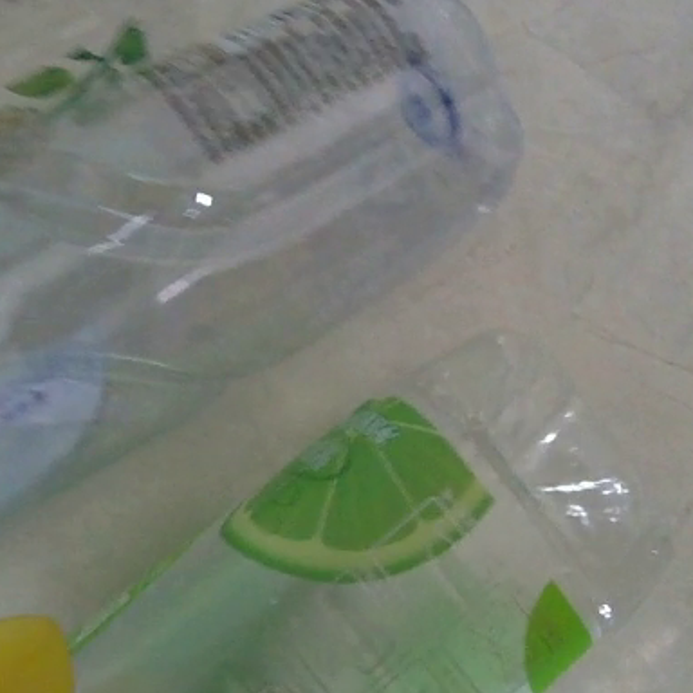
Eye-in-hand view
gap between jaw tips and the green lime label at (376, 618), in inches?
0.5 in in a straight line.

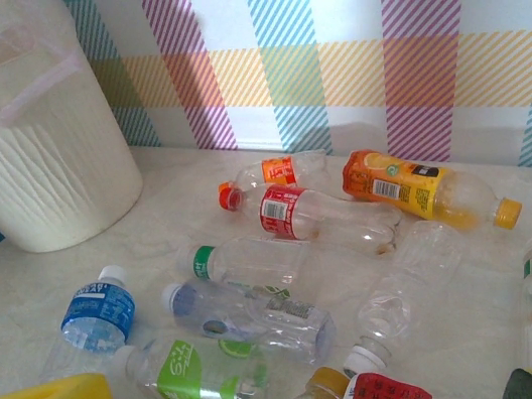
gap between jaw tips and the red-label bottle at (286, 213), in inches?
14.5 in in a straight line.

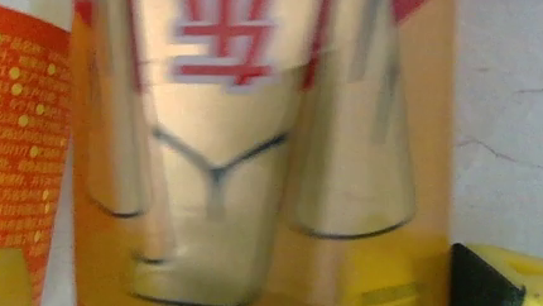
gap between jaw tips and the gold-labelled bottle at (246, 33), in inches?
2.0 in in a straight line.

